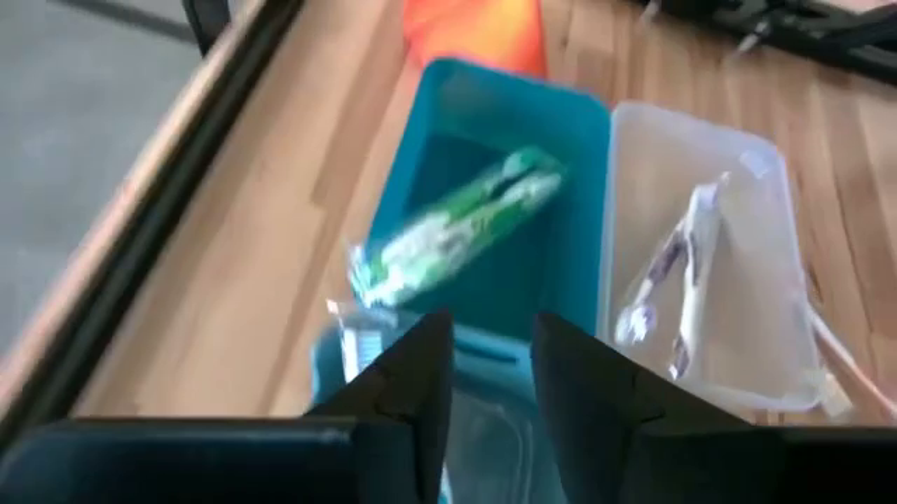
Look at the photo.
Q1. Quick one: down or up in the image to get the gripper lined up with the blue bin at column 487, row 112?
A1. Up.

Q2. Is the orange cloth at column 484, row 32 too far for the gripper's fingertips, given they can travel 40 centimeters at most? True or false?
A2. False.

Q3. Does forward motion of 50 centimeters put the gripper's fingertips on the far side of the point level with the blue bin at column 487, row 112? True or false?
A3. True.

